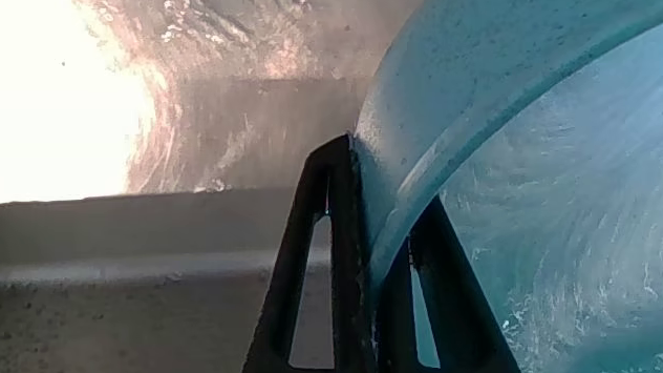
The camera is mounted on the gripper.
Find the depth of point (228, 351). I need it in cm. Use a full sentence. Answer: The distance from the camera to point (228, 351) is 33.8 centimetres.
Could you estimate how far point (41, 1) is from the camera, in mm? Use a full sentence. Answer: The distance between the lens and point (41, 1) is 314 millimetres.
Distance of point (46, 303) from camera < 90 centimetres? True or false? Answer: True.
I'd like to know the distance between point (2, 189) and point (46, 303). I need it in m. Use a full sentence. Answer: Point (2, 189) and point (46, 303) sit about 0.063 metres from each other.
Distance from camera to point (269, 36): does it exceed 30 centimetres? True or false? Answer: True.
